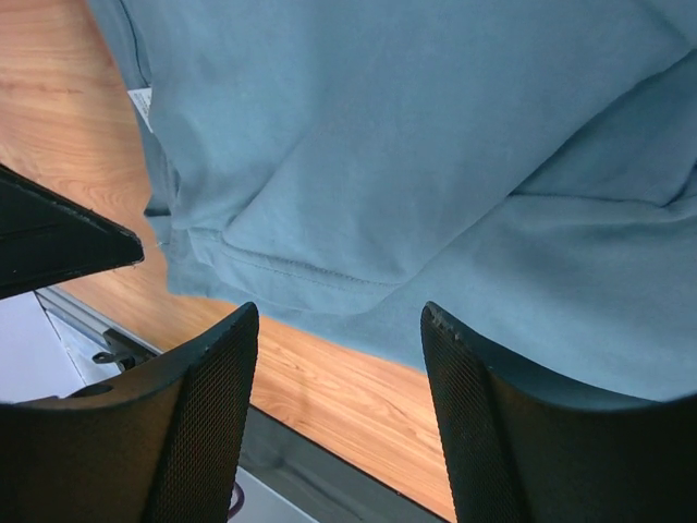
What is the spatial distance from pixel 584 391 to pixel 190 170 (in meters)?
0.214

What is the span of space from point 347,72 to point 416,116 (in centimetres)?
3.4

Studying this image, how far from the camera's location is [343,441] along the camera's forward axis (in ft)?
1.003

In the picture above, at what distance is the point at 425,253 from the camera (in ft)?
0.558

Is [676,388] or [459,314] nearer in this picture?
[676,388]

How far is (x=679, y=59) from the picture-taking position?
3.95 inches

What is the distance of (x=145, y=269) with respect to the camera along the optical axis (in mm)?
357

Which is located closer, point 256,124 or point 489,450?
point 489,450

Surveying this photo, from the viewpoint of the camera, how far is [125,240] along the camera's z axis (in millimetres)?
205

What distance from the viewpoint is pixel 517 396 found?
0.074 meters

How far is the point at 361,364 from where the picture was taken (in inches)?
9.78

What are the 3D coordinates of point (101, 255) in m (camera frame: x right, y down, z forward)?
(-0.115, -0.002, 0.200)

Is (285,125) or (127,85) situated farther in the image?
(127,85)

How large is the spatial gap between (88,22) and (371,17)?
0.192m

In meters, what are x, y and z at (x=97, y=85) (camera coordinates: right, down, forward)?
(-0.158, -0.111, 0.267)

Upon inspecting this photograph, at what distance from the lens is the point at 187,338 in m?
0.377

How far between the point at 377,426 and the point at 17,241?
0.219 metres

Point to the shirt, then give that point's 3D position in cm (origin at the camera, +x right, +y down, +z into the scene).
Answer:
(414, 143), at (2.5, -4.1, 14.7)
